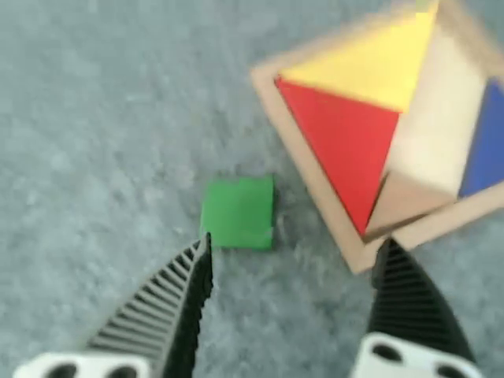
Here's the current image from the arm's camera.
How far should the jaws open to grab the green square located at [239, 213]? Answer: 3.4 cm
